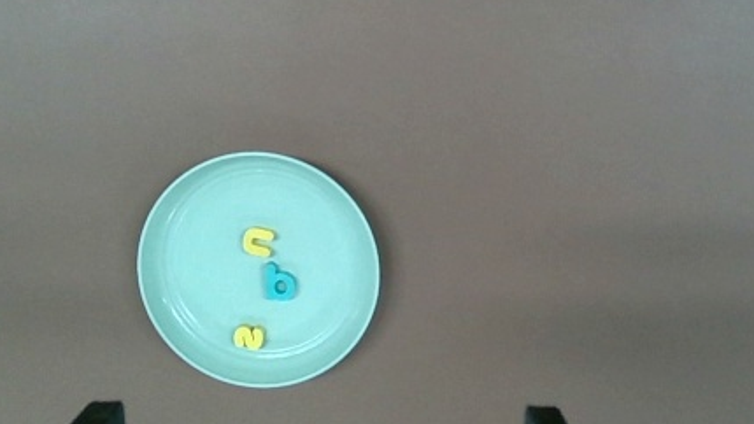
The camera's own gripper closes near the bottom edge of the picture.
For the fingers to line up with the blue plate at (304,284), the hand should shift 2 inches to the left.
Moving straight along its axis, the tool tip reaches the level of the blue plate at (304,284) after 16 inches.
